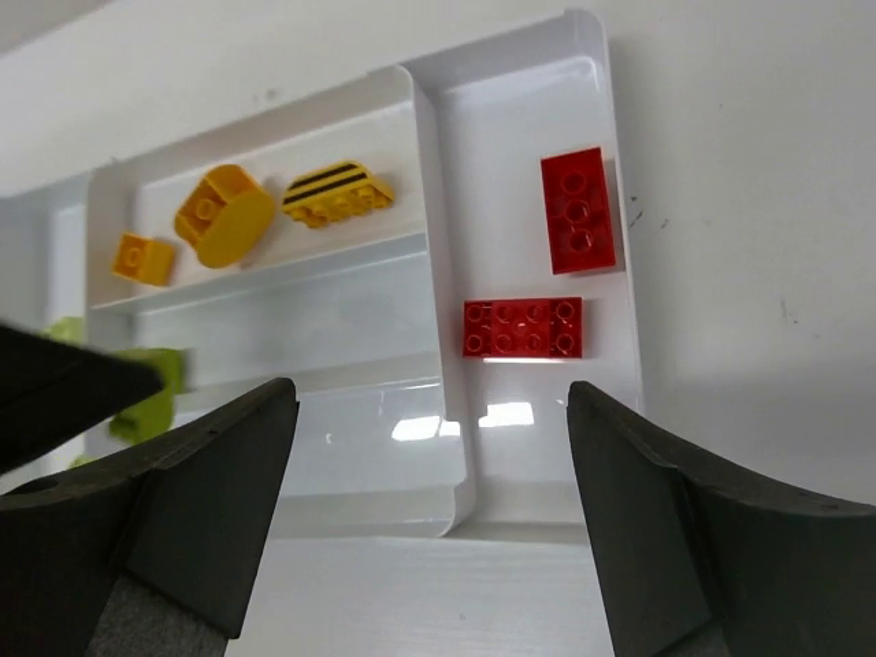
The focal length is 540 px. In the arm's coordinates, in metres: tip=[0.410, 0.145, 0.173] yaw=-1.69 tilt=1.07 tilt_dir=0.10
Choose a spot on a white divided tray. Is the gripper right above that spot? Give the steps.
White divided tray: pixel (348, 308)
Going straight down, the gripper lands at: (546, 401)
Offset right in the picture ≈ -0.122 m
Offset up in the picture ≈ 0.058 m
Picture right, in the arm's axes = (cos(yaw), sin(yaw)) = (cos(-1.69), sin(-1.69)) = (-0.119, -0.993)
Picture up, in the arm's axes = (-sin(yaw), cos(yaw)) = (0.993, -0.119)
Move = offset right · picture right + offset up · picture up = -0.122 · (-0.119, -0.993) + 0.058 · (0.993, -0.119) = (0.072, 0.114) m
New position = tip + move = (0.410, 0.145) + (0.072, 0.114) = (0.482, 0.259) m
Distance to move = √(0.072² + 0.114²) = 0.135 m
Lined up (within 0.02 m)? 0.135 ≥ 0.02, so no
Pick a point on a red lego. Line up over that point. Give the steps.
Red lego: pixel (572, 178)
Going straight down, the gripper lands at: (546, 401)
Offset right in the picture ≈ 0.022 m
Offset up in the picture ≈ 0.114 m
Picture right, in the arm's axes = (cos(yaw), sin(yaw)) = (cos(-1.69), sin(-1.69)) = (-0.119, -0.993)
Picture up, in the arm's axes = (-sin(yaw), cos(yaw)) = (0.993, -0.119)
Move = offset right · picture right + offset up · picture up = 0.022 · (-0.119, -0.993) + 0.114 · (0.993, -0.119) = (0.111, -0.035) m
New position = tip + move = (0.410, 0.145) + (0.111, -0.035) = (0.521, 0.110) m
Distance to move = √(0.111² + (-0.035)²) = 0.116 m
Lined up already (within 0.02 m)? 0.116 ≥ 0.02, so no
